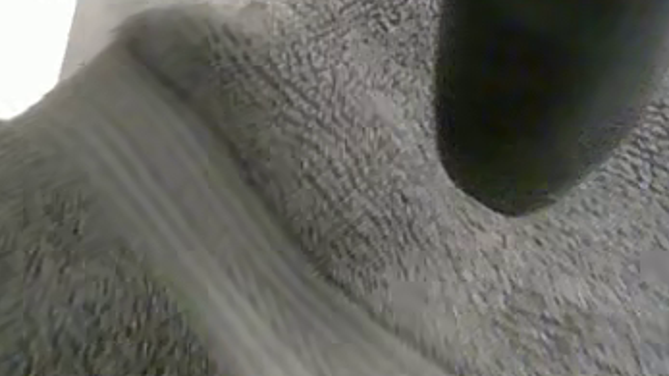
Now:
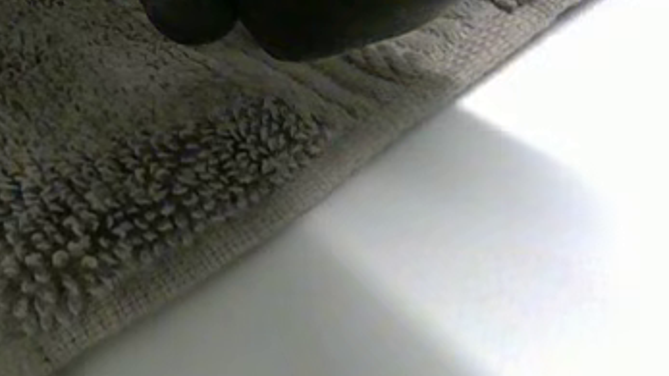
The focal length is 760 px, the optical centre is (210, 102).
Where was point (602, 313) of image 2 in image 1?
out of view
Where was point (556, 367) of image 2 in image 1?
out of view
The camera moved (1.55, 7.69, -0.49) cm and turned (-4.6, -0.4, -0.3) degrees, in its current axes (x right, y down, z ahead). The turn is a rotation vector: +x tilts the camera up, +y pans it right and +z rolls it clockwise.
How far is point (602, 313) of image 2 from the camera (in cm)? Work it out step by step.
Same point in image 1: out of view, so can't triangulate
Estimated depth ≈ 11.1 cm
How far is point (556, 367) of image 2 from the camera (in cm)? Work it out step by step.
Same point in image 1: out of view, so can't triangulate
Estimated depth ≈ 10.6 cm
